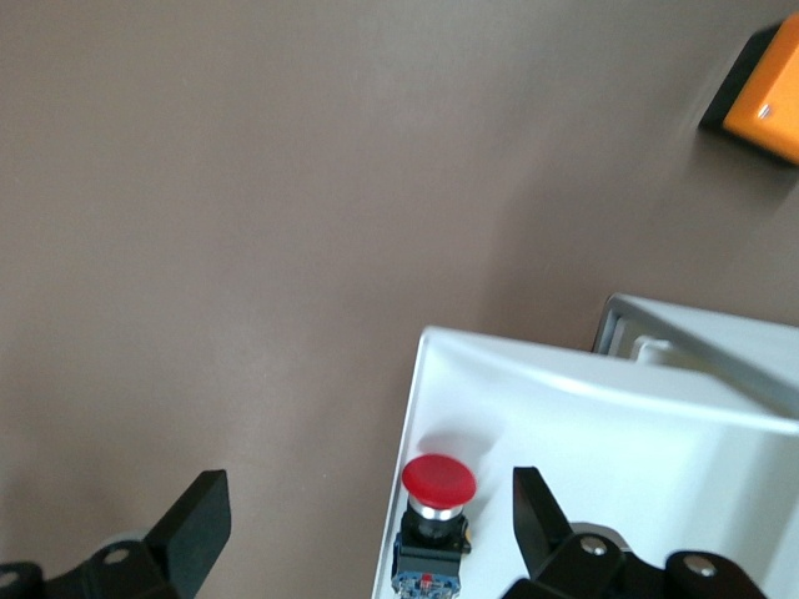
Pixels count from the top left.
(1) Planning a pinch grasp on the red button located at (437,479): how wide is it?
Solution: 1.3 in.
